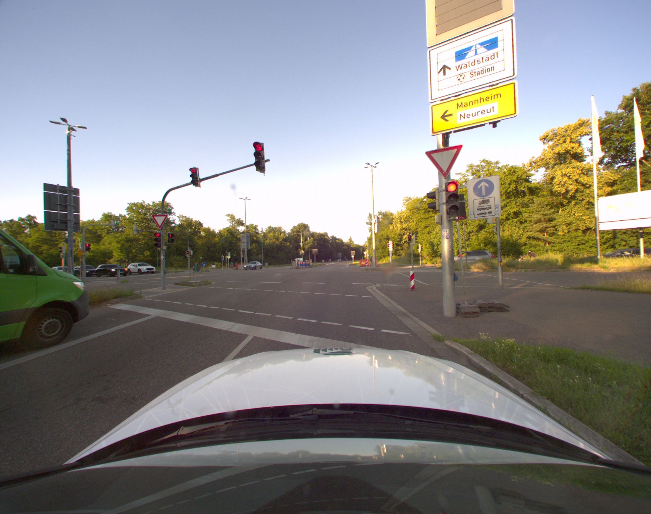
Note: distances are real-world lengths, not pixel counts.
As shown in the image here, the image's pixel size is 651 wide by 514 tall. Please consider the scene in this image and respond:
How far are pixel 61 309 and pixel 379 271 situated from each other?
18.7 meters

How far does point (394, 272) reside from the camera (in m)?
19.4

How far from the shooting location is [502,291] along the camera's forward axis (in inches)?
350

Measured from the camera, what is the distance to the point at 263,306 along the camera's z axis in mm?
7659

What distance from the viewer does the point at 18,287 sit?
13.0 feet

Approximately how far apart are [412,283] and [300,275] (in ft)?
33.0

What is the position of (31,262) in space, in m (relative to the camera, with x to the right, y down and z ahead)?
(-5.03, 0.11, 4.10)

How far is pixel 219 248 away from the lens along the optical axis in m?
65.7

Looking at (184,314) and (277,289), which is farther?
(277,289)

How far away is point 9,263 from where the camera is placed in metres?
4.22

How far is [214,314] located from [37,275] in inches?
134

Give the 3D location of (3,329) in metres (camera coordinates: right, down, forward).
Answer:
(-5.06, 1.13, 3.77)

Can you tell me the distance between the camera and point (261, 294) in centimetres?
1010

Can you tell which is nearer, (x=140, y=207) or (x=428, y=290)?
(x=428, y=290)

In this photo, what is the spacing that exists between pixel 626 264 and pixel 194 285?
83.8 ft

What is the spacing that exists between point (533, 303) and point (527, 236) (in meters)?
37.0

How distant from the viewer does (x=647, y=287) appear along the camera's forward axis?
7.78 m

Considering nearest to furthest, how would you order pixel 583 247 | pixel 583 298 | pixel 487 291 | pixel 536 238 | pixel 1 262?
pixel 1 262
pixel 583 298
pixel 487 291
pixel 583 247
pixel 536 238

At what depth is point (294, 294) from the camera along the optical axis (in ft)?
33.1

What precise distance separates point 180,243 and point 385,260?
60.1 metres

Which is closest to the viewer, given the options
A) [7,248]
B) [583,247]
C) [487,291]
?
[7,248]

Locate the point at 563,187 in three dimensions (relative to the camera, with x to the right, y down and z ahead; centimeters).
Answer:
(3087, -887, 3216)
